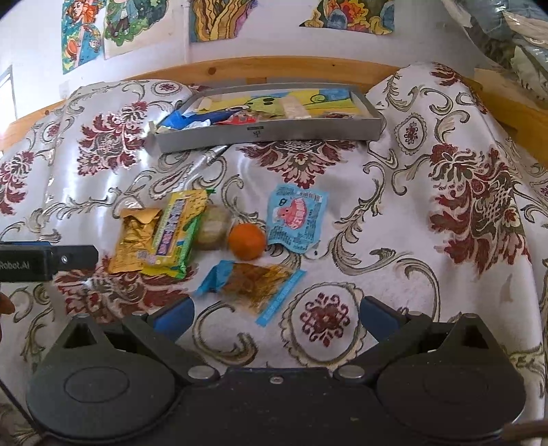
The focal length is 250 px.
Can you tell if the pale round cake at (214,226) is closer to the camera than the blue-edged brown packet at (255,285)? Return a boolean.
False
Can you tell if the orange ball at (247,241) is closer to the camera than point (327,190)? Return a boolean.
True
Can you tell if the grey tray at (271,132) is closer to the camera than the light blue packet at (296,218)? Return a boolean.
False
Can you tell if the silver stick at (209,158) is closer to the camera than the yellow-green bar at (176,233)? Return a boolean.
False
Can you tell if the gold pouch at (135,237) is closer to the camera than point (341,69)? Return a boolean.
True
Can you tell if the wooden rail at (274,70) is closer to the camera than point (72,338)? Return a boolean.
False
